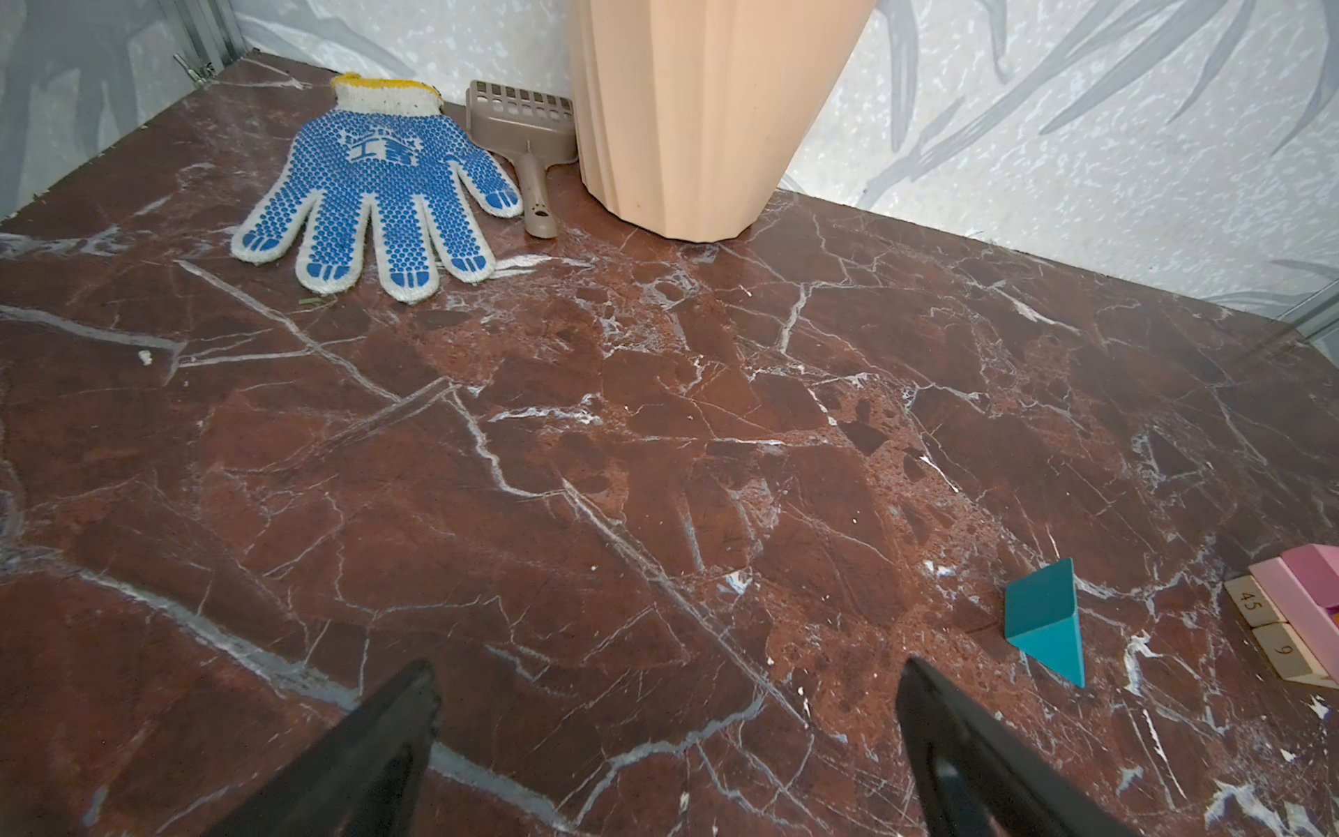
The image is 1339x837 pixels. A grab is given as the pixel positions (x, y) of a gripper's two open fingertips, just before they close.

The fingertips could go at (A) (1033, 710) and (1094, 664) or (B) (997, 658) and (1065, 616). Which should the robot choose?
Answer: B

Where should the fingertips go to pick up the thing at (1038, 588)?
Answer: [[1020, 556], [1025, 668]]

